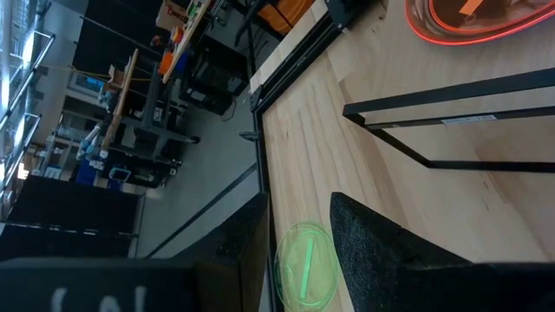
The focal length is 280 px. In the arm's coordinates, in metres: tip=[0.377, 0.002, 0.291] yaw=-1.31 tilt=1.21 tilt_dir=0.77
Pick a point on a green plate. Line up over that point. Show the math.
Green plate: at (305, 264)
Where the gripper would land: (541, 291)
Error right in the image ~ -0.302 m
Error up in the image ~ 0.082 m
Image right, in the arm's axes = (cos(yaw), sin(yaw)) = (cos(-1.31), sin(-1.31)) = (0.258, -0.966)
Image up, in the arm's axes = (-sin(yaw), cos(yaw)) = (0.966, 0.258)
Move = error right * image right + error up * image up = -0.302 * (0.258, -0.966) + 0.082 * (0.966, 0.258) = (0.001, 0.313) m
Goal = tip + move = (0.377, 0.002) + (0.001, 0.313) = (0.378, 0.315) m
Length of the move = sqrt(0.001**2 + 0.313**2) = 0.313 m
Lined up before moving (within 0.02 m)? 0.313 >= 0.02, so no
